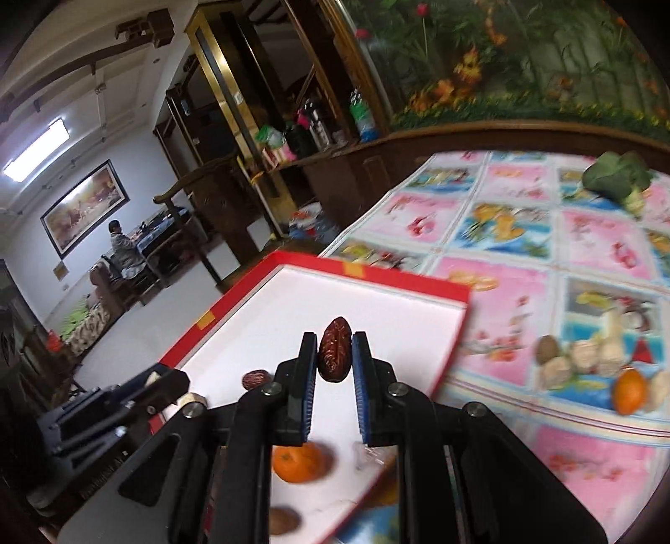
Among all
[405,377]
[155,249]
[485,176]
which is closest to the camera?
[405,377]

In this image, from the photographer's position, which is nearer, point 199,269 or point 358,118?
point 358,118

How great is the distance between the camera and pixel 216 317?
29.2cm

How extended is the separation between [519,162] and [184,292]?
10.174 feet

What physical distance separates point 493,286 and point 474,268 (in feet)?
0.11

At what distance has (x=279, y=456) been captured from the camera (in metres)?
0.12

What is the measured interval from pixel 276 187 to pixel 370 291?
2.04m

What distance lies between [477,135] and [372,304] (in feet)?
3.70

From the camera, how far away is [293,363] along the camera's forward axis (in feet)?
0.30

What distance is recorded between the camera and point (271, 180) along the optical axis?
203.9 cm

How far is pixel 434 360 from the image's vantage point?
17.3 centimetres

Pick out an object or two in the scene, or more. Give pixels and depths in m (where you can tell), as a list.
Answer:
- patterned tablecloth (586, 234)
- dark red date (333, 356): 0.107 m
- orange (628, 391)

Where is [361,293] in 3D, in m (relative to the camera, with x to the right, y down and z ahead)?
(0.029, 0.018, 0.259)

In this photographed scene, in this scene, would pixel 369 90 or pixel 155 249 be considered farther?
pixel 155 249

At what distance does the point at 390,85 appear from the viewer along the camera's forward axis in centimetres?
108.8

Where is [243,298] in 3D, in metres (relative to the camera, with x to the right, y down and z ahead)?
(-0.114, 0.029, 0.318)

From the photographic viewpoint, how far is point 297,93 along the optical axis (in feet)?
5.64

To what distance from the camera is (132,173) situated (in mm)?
3413
